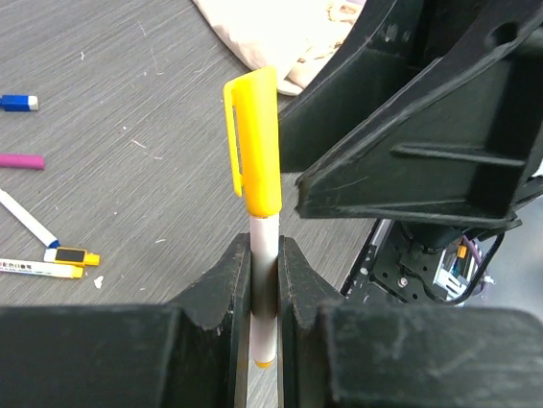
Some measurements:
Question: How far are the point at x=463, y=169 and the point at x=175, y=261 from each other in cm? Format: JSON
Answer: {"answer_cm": 27.8}

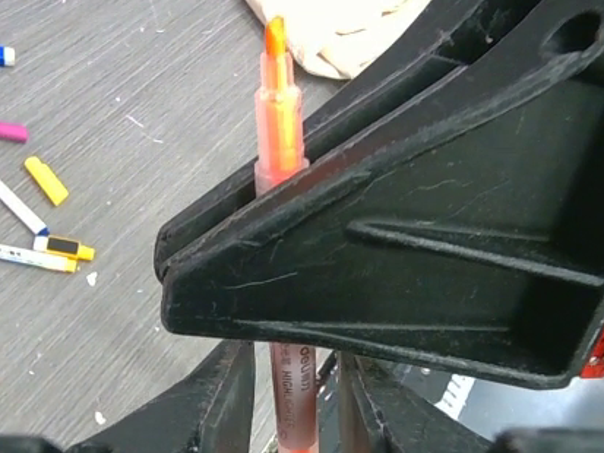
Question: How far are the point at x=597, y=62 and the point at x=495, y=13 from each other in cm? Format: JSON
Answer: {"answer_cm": 2.9}

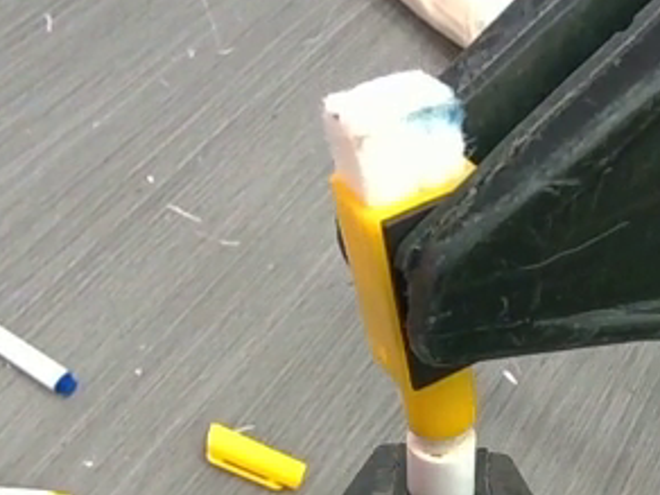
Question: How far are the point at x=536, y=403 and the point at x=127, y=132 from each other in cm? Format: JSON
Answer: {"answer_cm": 23.7}

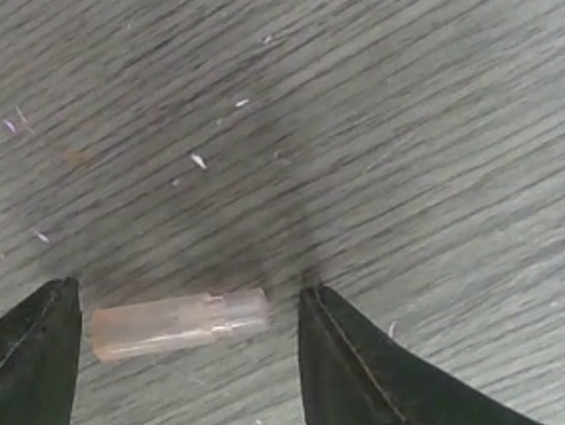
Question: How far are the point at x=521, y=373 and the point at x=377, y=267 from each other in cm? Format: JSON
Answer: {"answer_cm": 3.7}

